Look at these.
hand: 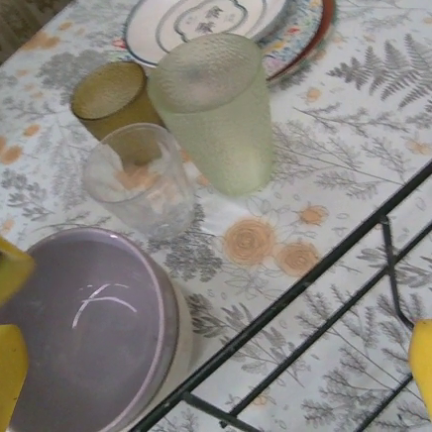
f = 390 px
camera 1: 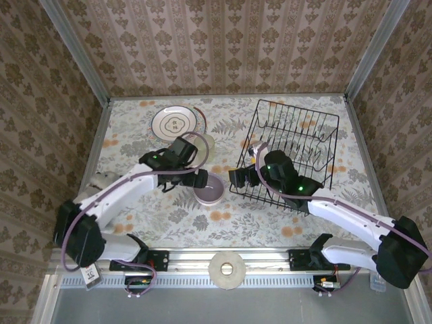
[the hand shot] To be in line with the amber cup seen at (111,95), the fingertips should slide 3 inches left.
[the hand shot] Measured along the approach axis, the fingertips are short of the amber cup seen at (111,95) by 11 inches.
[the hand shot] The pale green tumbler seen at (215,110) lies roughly 6 inches from the fingertips.
